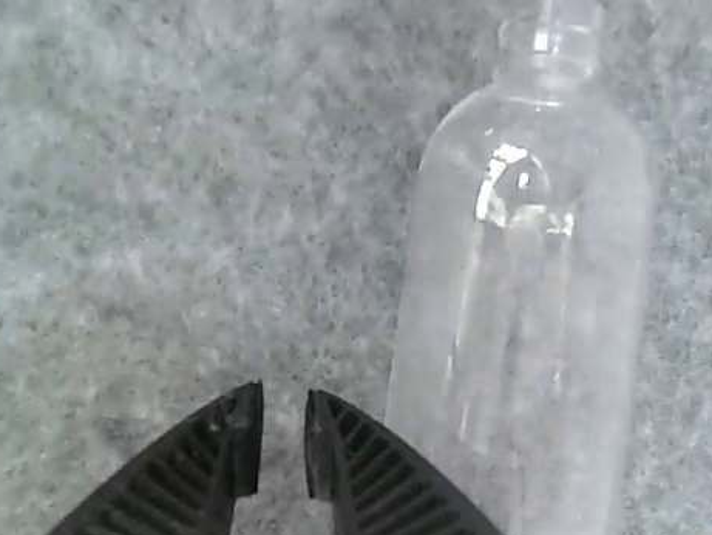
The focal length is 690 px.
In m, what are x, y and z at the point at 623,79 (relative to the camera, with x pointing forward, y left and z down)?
(0.163, -0.061, -0.043)

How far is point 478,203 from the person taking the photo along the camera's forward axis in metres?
0.145

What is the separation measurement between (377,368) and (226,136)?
0.180 ft

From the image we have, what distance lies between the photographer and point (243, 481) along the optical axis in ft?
0.379

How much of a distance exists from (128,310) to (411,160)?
0.064 meters

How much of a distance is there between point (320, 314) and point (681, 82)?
0.338 feet

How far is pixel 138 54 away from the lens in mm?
129

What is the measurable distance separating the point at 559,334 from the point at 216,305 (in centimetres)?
7.2

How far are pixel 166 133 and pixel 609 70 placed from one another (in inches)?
3.93

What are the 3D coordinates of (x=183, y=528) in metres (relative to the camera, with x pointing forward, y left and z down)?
(0.092, 0.023, 0.035)

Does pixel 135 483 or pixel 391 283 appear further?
pixel 391 283

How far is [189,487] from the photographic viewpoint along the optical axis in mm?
100

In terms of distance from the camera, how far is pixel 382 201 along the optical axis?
0.143 meters

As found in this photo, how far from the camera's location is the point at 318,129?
0.139 metres

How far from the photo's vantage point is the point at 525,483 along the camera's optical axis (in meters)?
0.146

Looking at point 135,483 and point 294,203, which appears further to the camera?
point 294,203

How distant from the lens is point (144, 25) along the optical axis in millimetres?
130

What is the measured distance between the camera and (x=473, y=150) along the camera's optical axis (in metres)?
0.147

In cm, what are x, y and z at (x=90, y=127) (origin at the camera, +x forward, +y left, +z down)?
(12.6, 4.8, -2.5)
